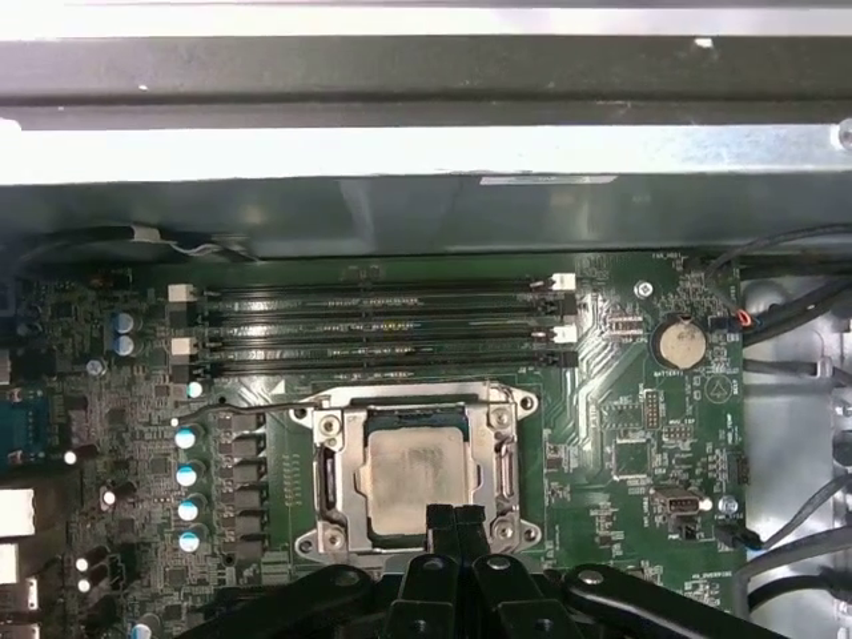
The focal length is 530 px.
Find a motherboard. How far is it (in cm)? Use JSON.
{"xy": [258, 425], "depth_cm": 21.5}
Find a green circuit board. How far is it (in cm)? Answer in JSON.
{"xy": [626, 425], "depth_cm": 22.5}
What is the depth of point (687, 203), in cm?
14.5
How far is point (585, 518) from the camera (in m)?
0.22
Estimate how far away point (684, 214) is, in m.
0.16
